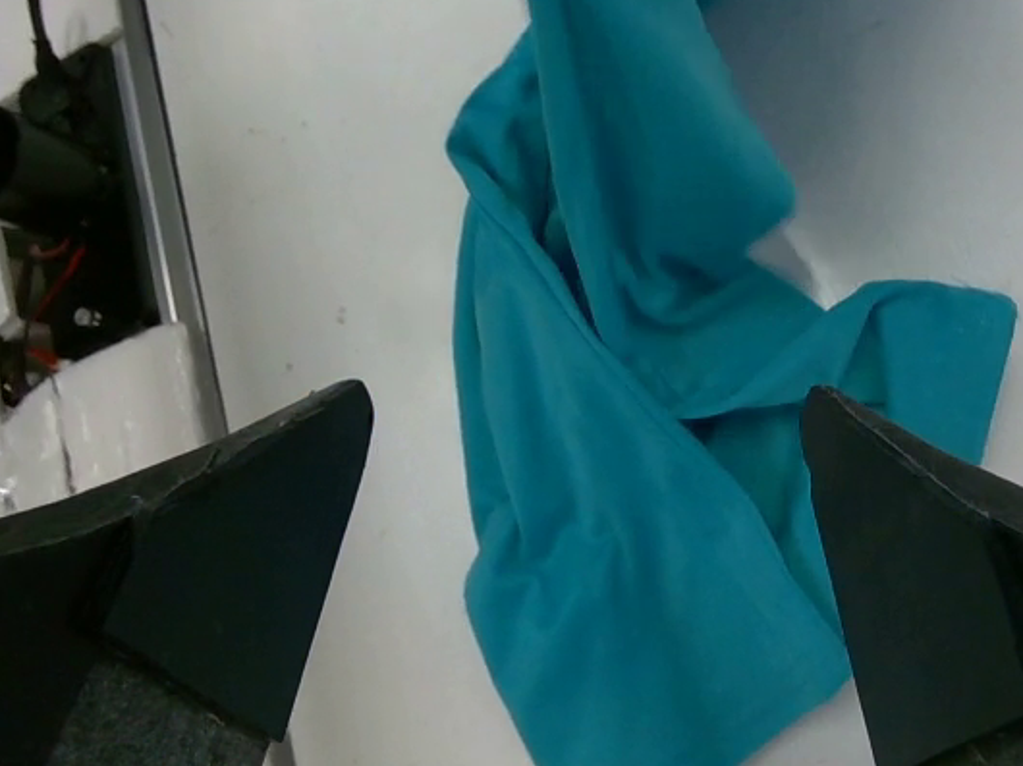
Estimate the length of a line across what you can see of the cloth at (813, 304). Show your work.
Physical span: about 24.0 cm
Edge pixels: (457, 314), (1007, 299)
Span in the image = sqrt((1007 - 457)^2 + (314 - 299)^2) = 550 px
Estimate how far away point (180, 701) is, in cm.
8.6
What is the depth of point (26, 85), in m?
0.49
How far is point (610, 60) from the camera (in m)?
0.25
